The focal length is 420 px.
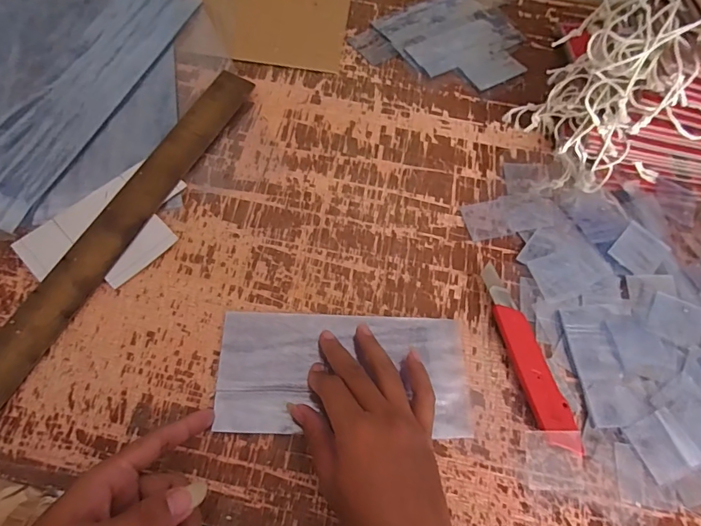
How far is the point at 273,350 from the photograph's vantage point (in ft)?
1.246

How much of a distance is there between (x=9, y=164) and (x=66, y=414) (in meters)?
0.277

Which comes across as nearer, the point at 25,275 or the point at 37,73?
the point at 25,275

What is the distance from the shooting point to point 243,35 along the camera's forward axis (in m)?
0.558

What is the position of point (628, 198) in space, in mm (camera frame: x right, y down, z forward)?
(300, -70, 495)

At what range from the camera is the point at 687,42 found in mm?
386

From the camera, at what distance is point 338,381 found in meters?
0.338

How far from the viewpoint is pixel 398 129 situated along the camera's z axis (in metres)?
0.524

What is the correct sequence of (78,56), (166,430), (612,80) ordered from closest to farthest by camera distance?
(166,430), (612,80), (78,56)

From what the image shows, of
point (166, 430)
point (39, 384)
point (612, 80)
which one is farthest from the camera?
point (612, 80)

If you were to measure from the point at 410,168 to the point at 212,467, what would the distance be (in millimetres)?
368

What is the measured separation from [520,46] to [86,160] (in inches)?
22.93

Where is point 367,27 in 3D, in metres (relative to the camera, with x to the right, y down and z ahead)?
(0.021, -0.329, 0.599)

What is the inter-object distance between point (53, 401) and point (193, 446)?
0.131m

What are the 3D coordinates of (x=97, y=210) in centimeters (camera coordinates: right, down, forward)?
(-26.1, -5.4, 41.4)

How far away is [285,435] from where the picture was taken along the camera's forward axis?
359mm

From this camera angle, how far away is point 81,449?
33.3 centimetres

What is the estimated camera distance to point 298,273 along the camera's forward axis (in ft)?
1.389

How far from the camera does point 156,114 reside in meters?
0.476

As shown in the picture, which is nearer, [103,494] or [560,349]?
[103,494]

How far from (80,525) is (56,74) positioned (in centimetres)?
49.0

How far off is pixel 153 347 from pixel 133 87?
0.319 meters

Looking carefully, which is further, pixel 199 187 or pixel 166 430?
pixel 199 187
